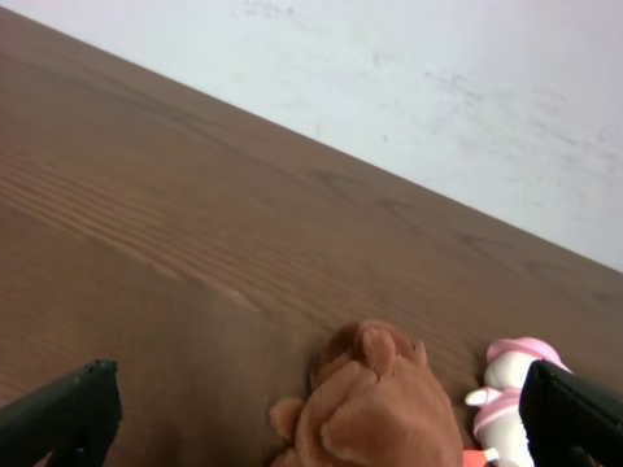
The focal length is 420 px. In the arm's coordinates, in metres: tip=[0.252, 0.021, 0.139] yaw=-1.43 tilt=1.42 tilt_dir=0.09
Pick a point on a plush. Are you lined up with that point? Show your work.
Plush: at (373, 420)
Going straight down, the gripper lands: below the picture
Offset right in the picture: about 0.055 m
Offset up in the picture: about 0.044 m
Picture right, in the arm's axes = (cos(yaw), sin(yaw)) = (cos(-1.43), sin(-1.43)) = (0.140, -0.990)
Picture up, in the arm's axes = (-sin(yaw), cos(yaw)) = (0.990, 0.140)
Move = offset right * picture right + offset up * picture up = 0.055 * (0.140, -0.990) + 0.044 * (0.990, 0.140) = (0.051, -0.048) m
Goal = tip + move = (0.252, 0.021) + (0.051, -0.048) = (0.303, -0.027) m
Distance to move = sqrt(0.051^2 + (-0.048)^2) = 0.070 m
Lined up (within 0.02 m)? 0.070 >= 0.02, so no
